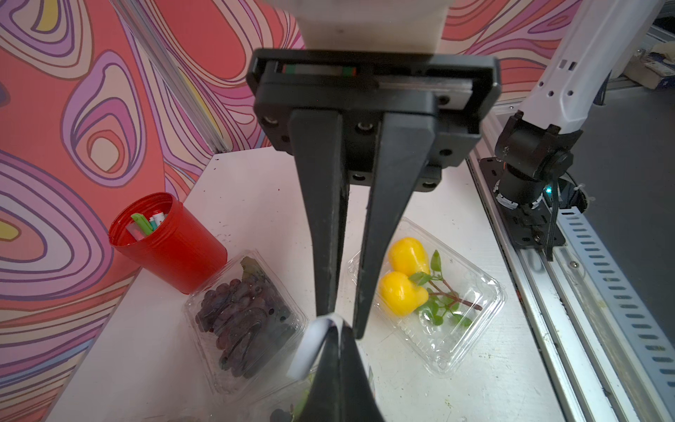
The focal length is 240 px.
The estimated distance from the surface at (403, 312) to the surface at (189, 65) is 75.9 centimeters.
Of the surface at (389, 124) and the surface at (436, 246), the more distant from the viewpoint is the surface at (436, 246).
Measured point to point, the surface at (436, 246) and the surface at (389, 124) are 28.6 centimeters apart.
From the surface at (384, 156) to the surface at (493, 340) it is 33.5 centimeters.
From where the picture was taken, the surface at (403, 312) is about 31.0 centimeters away.
